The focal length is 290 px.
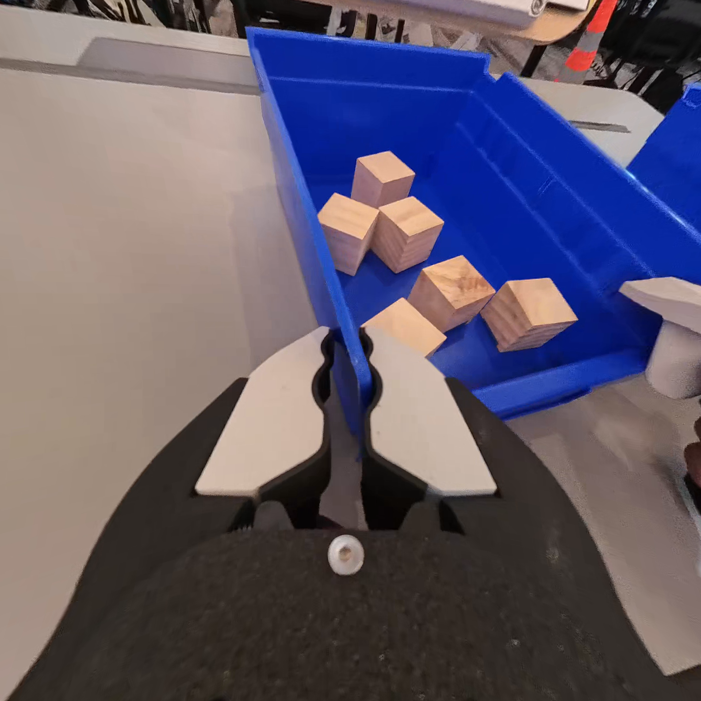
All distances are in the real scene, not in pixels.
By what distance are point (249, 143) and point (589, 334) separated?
0.375 metres

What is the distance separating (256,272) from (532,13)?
335mm

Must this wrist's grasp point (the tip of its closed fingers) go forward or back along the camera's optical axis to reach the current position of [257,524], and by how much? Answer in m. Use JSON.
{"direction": "back", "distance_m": 0.087}

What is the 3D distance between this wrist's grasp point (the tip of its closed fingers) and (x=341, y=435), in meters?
0.075

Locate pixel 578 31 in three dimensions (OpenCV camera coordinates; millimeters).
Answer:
(2526, -3539, 3264)

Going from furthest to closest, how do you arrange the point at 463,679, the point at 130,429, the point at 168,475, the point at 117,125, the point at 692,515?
1. the point at 117,125
2. the point at 692,515
3. the point at 130,429
4. the point at 168,475
5. the point at 463,679

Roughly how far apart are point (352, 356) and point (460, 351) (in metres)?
0.142

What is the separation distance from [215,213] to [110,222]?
0.266 ft

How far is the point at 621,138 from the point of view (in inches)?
18.79

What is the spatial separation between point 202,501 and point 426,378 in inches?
2.68

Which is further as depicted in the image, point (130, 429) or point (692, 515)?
point (692, 515)

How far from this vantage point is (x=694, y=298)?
0.150 metres

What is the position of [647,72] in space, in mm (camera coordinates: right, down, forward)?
(2293, -2146, 2270)

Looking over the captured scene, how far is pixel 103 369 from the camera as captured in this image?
18.3 cm

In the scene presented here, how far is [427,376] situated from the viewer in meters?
0.095

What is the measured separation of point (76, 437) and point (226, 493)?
0.531 feet

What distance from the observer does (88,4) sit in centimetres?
129.5

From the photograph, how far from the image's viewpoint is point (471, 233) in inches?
11.56

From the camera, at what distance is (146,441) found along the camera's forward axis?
167 millimetres

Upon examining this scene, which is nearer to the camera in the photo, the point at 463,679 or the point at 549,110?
the point at 463,679

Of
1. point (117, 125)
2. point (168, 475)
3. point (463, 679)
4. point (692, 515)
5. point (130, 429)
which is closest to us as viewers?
point (463, 679)

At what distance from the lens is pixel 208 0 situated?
2.392 m

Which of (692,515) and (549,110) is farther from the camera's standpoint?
(549,110)

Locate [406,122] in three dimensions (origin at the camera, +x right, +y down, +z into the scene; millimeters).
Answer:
(53, -217, 280)

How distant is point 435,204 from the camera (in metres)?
0.314

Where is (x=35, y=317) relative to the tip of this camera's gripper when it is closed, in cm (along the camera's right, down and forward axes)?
(-20.6, -1.2, 5.0)

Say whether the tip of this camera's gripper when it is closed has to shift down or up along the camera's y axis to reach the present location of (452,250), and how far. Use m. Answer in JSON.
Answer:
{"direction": "up", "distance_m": 0.085}
